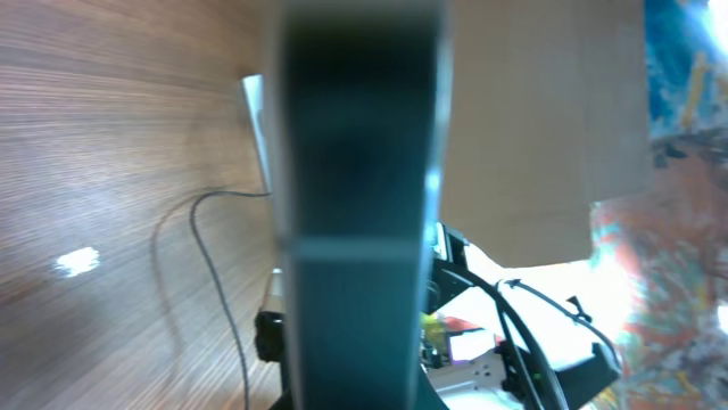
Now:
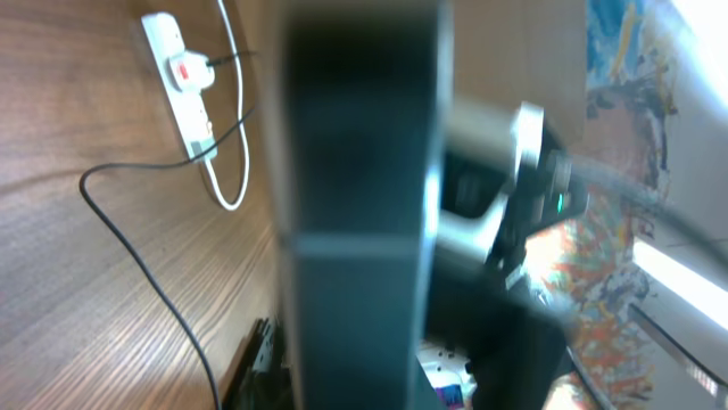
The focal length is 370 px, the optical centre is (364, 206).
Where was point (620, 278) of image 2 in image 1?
[704, 346]
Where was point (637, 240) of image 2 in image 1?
[721, 304]
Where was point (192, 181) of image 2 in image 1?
[271, 215]
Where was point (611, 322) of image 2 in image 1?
[696, 398]
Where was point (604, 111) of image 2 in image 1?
[675, 160]
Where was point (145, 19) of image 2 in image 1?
[245, 80]
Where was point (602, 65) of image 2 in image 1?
[670, 114]
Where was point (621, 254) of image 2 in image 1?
[703, 318]
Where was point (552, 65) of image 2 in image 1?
[611, 115]
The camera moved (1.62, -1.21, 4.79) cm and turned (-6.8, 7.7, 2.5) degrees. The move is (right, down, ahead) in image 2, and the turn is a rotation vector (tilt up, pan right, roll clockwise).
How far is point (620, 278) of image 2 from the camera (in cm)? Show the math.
Same point in image 1: (704, 346)
Lens distortion: small
Corrected for the turn = (704, 346) rotated by (6.8, -7.7, -2.5) degrees = (617, 275)
Disparity in x = 617 - 620 = -3 px, too small to triangulate
Depth by eye ≈ 278.3 cm
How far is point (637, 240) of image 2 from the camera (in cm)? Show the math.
Same point in image 1: (721, 304)
Lens distortion: small
Corrected for the turn = (721, 304) rotated by (6.8, -7.7, -2.5) degrees = (632, 238)
Disparity in x = 632 - 637 = -5 px, too small to triangulate
Depth by eye ≈ 268.2 cm
